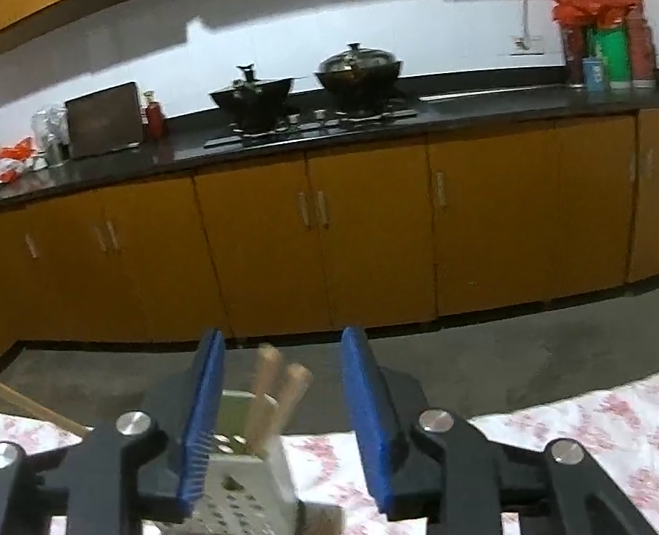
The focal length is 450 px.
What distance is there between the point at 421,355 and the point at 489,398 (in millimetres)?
316

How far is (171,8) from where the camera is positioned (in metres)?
1.640

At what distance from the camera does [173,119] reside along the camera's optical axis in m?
1.855

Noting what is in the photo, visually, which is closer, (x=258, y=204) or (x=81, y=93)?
(x=258, y=204)

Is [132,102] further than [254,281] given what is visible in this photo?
Yes

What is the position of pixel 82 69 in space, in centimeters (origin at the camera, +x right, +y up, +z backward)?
(-118.1, 94.7, -175.6)

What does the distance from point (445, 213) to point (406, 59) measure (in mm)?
760

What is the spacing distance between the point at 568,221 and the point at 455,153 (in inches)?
19.69

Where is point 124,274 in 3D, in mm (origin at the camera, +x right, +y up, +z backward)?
(-773, -34, -1567)

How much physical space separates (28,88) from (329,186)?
173.2cm

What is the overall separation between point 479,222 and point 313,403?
0.800m

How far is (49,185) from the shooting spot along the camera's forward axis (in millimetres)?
1469

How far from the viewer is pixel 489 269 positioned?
1503 millimetres

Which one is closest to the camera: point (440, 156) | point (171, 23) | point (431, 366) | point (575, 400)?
point (575, 400)

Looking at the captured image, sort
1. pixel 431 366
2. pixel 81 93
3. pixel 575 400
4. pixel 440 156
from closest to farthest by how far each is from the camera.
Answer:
pixel 575 400
pixel 440 156
pixel 431 366
pixel 81 93

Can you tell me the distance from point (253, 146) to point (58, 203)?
0.804 meters

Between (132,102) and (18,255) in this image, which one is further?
(132,102)

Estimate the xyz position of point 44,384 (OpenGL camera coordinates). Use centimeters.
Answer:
(-119.1, -52.7, -156.9)

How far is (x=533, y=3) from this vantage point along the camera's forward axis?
1567 mm

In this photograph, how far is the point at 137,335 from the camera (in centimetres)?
169.8

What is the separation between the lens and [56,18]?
58.68 inches

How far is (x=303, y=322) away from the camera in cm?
162.5

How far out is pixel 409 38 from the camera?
1680 millimetres
